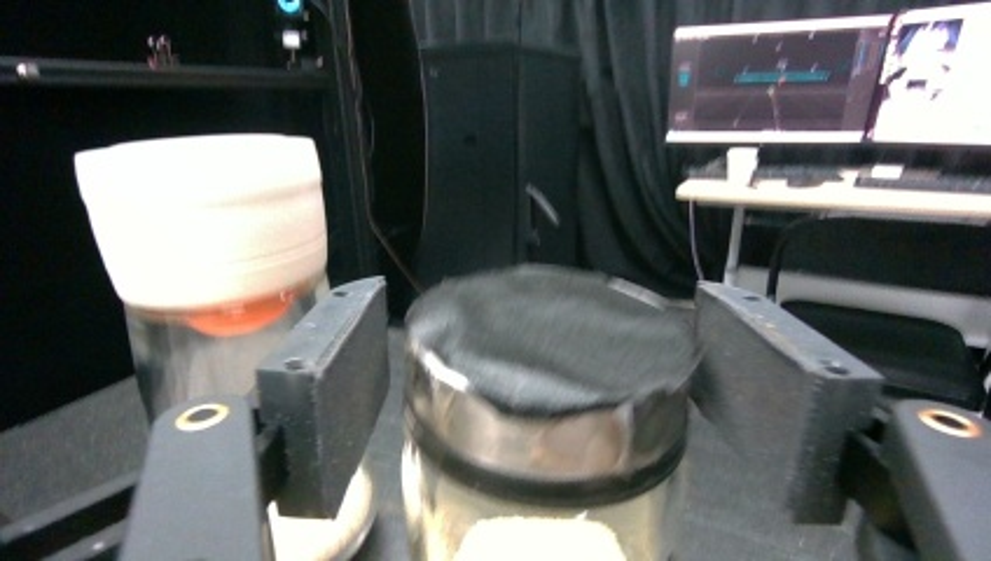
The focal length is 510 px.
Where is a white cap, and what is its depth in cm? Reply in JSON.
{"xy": [204, 204], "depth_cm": 11.5}
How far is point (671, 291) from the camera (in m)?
2.184
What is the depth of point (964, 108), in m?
1.369
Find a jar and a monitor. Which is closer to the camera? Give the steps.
Jar: pixel (552, 354), depth ≈ 7.2 cm
Monitor: pixel (772, 78), depth ≈ 157.8 cm
Comparison: 7.2 < 157.8
Closer to the camera: jar
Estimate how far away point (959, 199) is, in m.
1.216
